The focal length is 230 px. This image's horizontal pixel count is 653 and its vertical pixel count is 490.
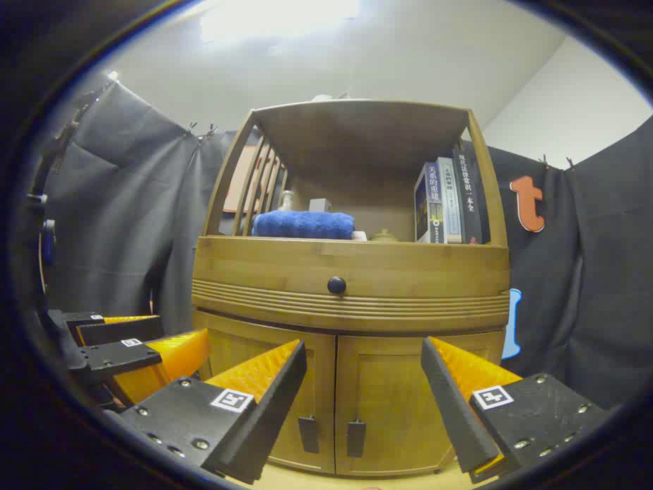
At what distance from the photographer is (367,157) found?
2.284 ft

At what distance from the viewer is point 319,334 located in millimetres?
290

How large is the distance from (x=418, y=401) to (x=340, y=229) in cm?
33.7

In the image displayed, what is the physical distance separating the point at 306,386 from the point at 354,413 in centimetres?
8.8

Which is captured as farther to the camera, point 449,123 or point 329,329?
point 449,123

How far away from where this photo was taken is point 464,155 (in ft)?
1.607

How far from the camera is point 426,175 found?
19.86 inches

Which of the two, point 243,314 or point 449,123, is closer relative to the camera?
point 243,314

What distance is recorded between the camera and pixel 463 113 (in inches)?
16.84

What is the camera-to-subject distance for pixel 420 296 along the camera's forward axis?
278mm

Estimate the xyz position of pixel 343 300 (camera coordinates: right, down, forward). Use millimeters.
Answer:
(22, 85, 295)

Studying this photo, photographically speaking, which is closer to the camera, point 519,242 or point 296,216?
point 296,216

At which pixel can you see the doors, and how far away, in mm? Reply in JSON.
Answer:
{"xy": [326, 406], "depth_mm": 261}

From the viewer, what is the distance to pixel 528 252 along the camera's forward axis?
72.0 centimetres

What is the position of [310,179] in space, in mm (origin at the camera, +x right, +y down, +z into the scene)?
(-63, -267, 795)

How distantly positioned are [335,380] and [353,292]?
0.153 meters

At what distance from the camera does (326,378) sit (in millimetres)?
273

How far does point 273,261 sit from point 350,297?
0.128m
